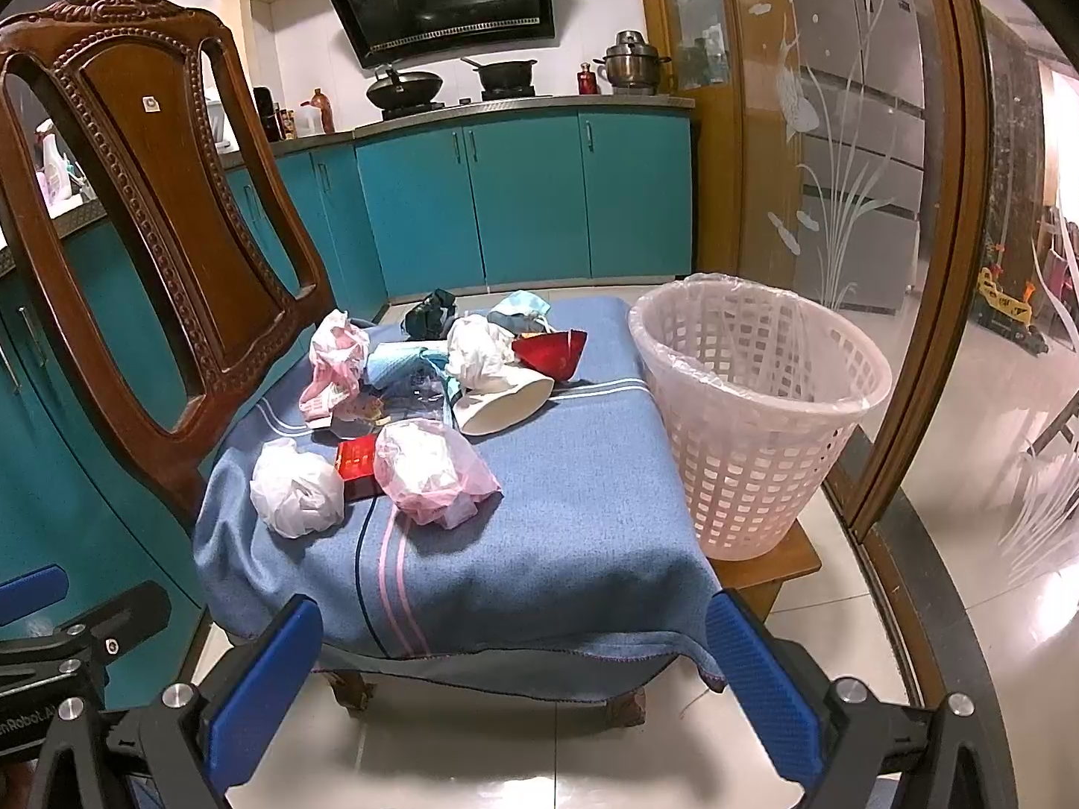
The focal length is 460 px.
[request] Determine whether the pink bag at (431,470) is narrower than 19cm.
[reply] yes
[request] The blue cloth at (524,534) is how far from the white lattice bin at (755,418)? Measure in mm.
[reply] ~206mm
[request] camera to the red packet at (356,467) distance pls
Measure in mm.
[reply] It's about 364mm away.
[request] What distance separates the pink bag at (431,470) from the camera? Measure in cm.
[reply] It's about 29.3cm away.
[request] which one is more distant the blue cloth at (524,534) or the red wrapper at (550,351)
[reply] Probably the red wrapper.
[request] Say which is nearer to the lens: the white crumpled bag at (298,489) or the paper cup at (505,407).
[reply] The white crumpled bag, by the look of it.
